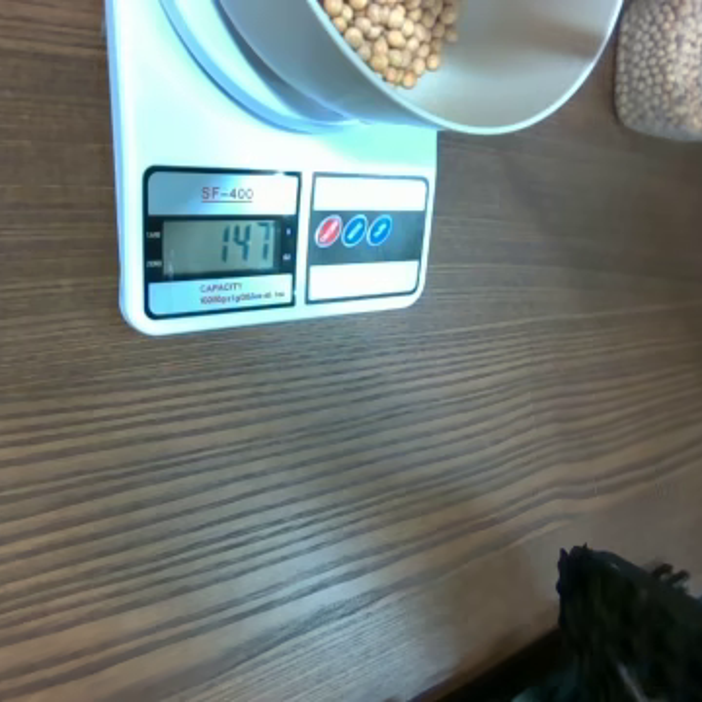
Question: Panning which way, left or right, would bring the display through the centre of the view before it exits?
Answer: Left.

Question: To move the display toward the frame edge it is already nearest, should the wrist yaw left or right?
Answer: Right.

